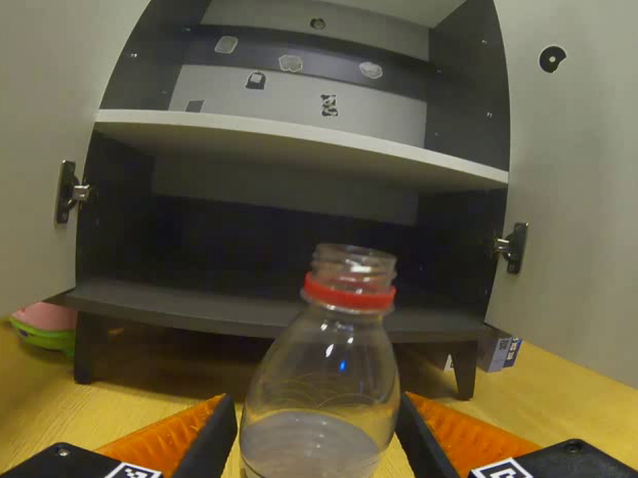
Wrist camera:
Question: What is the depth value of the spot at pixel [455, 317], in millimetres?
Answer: Maybe 347 millimetres.

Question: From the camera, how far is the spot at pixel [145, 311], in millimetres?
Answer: 250 millimetres or so.

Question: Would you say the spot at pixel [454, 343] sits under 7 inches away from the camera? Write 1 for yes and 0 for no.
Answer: 0

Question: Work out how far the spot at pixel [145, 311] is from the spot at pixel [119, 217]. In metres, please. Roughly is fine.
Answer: ~0.19 metres

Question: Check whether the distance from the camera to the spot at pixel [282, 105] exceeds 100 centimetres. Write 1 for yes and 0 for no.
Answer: 0

